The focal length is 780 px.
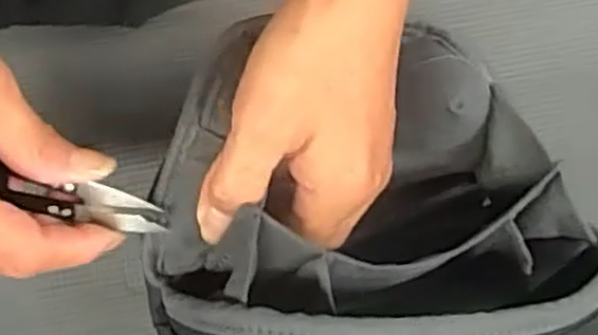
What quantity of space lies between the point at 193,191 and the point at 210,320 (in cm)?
4.8

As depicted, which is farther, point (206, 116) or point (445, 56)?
point (445, 56)

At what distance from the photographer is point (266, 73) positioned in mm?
243

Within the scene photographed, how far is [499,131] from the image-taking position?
0.319 metres

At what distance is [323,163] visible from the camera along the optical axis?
0.826ft

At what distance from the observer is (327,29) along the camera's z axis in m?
0.241

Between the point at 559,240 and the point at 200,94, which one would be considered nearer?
the point at 200,94

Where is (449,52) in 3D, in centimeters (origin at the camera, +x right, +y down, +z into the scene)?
(6.1, -4.7, 32.4)

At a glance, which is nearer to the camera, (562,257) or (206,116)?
(206,116)

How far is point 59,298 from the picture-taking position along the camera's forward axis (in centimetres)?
51.7

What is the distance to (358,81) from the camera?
24.9cm

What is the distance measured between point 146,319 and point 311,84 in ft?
1.126

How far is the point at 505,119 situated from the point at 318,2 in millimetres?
112

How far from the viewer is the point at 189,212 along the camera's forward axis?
0.276 m

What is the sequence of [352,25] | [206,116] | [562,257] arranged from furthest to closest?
[562,257], [206,116], [352,25]

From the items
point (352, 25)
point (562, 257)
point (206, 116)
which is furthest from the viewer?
point (562, 257)

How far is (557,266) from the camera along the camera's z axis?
0.299 meters

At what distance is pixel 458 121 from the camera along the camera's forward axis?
1.036 feet

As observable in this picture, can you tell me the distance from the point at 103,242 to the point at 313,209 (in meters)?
0.074

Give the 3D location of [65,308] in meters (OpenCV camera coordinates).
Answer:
(-0.159, 0.096, 0.518)

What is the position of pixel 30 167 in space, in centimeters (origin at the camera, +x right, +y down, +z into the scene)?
(-9.1, 0.0, 25.8)

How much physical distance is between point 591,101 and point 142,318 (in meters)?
0.321

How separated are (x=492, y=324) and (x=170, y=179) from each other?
120mm
